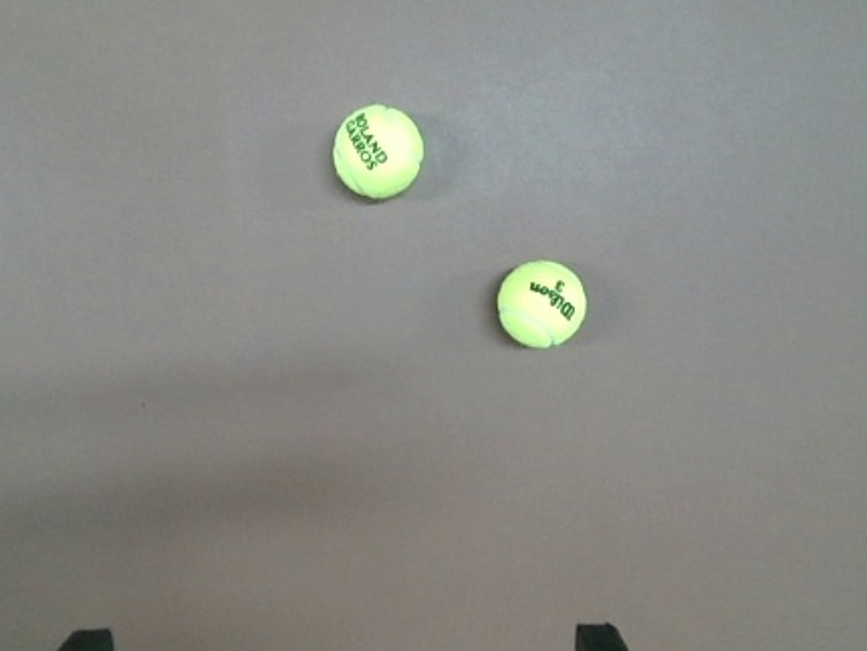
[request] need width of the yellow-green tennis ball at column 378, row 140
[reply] approx. 2.5 inches
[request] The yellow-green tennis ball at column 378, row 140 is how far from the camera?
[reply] approx. 22.4 inches
